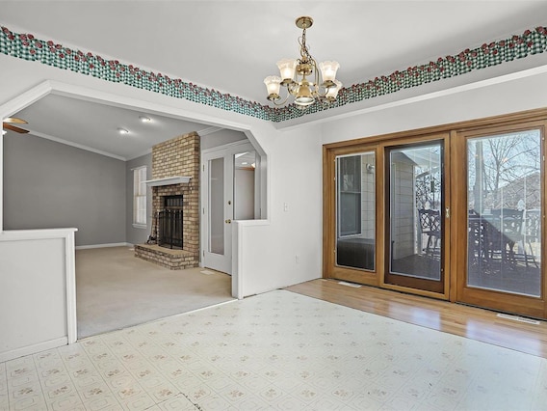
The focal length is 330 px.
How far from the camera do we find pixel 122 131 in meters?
7.08

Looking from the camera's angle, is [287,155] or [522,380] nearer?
[522,380]

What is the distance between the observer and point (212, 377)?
226 cm

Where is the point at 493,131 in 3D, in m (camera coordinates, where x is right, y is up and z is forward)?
(2.42, 0.81, 3.51)

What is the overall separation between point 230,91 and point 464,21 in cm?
248

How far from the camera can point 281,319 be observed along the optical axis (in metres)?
3.36

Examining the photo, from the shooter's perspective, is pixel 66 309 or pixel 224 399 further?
pixel 66 309

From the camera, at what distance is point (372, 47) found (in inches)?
110

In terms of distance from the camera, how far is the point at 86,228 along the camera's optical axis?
9.11m

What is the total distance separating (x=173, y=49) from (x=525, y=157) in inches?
143

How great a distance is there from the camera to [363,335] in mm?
2931

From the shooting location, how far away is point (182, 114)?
3552 mm

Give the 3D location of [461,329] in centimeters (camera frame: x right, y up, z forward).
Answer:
(178, -117, 301)

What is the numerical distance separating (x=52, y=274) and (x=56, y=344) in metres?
0.58

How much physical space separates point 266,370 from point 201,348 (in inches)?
25.6

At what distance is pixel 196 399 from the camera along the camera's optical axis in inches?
79.3

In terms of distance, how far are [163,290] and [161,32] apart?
127 inches

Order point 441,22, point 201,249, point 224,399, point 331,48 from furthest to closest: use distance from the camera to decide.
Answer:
1. point 201,249
2. point 331,48
3. point 441,22
4. point 224,399

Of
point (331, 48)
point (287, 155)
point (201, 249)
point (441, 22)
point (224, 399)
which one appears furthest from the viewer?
point (201, 249)

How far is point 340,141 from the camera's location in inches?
194

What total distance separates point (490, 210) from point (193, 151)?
16.4ft

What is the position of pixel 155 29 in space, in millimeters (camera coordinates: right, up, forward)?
(-908, 1358, 2558)

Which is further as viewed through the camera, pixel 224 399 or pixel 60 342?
pixel 60 342
